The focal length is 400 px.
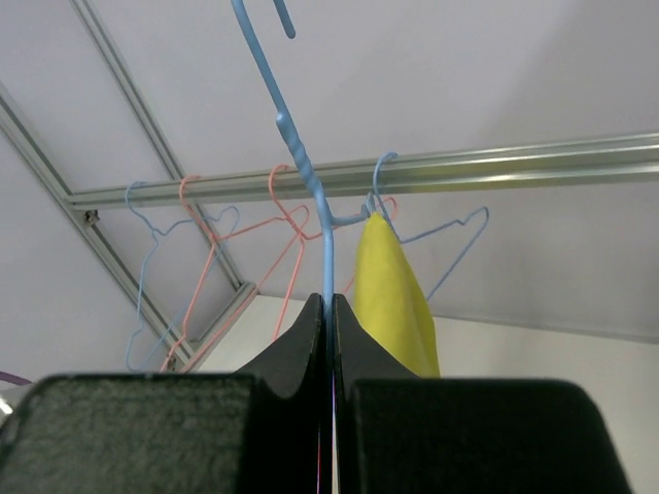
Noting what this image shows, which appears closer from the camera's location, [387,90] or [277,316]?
[387,90]

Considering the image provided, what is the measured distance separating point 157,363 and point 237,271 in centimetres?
34.2

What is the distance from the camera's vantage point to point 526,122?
0.603 m

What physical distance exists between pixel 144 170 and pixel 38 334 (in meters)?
0.429

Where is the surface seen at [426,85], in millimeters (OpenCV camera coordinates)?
(147, -259, 636)

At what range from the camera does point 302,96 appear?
0.747 meters

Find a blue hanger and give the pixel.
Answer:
[327, 258]

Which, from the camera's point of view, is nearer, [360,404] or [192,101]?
[360,404]

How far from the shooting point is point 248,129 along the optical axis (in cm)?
85.3

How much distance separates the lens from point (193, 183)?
1.868ft

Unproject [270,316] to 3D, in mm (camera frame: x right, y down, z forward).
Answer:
(-177, 186, 1119)

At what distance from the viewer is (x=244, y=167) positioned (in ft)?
3.041

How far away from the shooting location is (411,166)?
39.2 cm

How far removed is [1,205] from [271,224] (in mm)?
531

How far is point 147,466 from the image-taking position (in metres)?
0.030

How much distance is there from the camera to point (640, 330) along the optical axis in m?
0.714

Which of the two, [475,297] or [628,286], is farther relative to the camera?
[475,297]

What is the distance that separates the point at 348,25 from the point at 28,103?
2.027 feet
